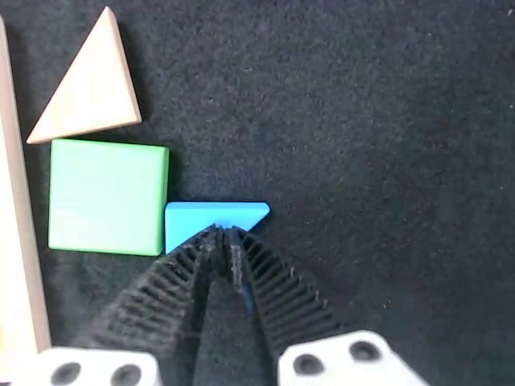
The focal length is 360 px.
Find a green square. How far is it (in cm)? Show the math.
Location: (108, 186)
Endpoints: (50, 193), (165, 201)
Span in the image = √((165 − 50)² + (201 − 193)²) = 115 px
True span ≈ 3.7 cm
Distance = focal length × true span / span in the image = 360 × 3.7 / 115 = 11.6 cm
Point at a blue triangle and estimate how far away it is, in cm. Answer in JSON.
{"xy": [187, 219], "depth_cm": 12.3}
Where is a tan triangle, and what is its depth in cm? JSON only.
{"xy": [93, 100], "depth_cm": 11.9}
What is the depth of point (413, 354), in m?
0.140
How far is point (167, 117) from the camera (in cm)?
12.7
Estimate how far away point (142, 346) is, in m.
0.080
